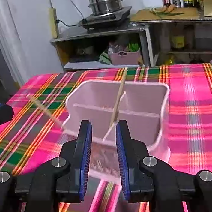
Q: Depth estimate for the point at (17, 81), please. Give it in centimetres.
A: approx. 132.3 centimetres
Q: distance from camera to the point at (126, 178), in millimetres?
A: approx. 77 millimetres
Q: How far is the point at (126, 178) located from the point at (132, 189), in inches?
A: approx. 0.3 inches
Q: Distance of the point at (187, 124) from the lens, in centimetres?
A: approx. 35.8 centimetres
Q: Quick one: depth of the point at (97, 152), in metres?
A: approx. 0.262 metres
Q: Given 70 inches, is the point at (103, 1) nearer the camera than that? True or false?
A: true
